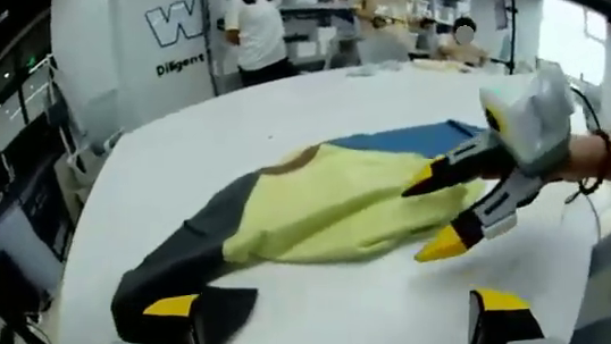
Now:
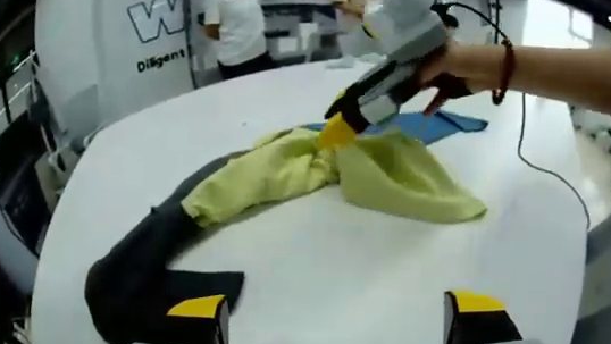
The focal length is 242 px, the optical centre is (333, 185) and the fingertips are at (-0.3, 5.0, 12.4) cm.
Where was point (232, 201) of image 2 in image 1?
[264, 220]
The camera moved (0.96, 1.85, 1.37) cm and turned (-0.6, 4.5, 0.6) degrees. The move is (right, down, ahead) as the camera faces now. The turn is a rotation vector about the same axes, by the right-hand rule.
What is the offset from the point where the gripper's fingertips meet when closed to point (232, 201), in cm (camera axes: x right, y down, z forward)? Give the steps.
Same point in image 1: (264, 220)
Lens distortion: small
Without the rotation = (264, 220) rotated by (0.6, -4.5, -0.6) degrees = (243, 219)
Parallax in y = 219 − 201 = 18 px
Pixels from centre = 219 − 185 = 34 px
Depth = (focal length × move down − pixels from centre × move ahead) ÷ parallax = (242 × 1.85 − 34 × 1.37) ÷ 18 = (447.7 − 46.58) ÷ 18 = 401.12 ÷ 18 = 22.3 cm
Right of the camera ≈ -10.0 cm
Down from the camera ≈ 1.5 cm
Offset = (right, down, depth) − fingertips = (-10.0, 1.5, 22.3) − (-0.3, 5.0, 12.4) = (-9.7, -3.5, 9.9) cm
Between the fingers? no
